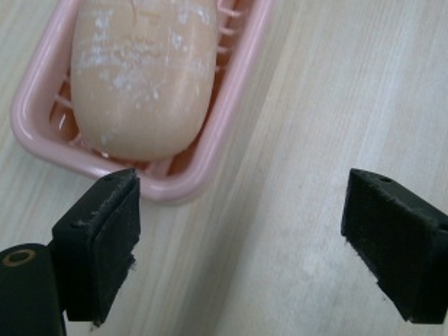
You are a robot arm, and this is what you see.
Q: What distance is the pink slotted soap dish at x=34, y=115 from the camera at (millimeters)?
A: 128 mm
Q: Is the surface at x=386, y=244 nearer the camera than the surface at x=300, y=115 is? Yes or no?
A: yes
Q: Camera distance of the surface at x=315, y=18 (millimeters)?
A: 169 mm
Q: Kindly provide the distance between the pink slotted soap dish at x=34, y=115 and the surface at x=315, y=18. I need it in millimeters.
A: 146 mm
Q: Tell me how far into the scene the surface at x=152, y=157 sits, measured from the camera. I need it in millimeters.
A: 122 mm
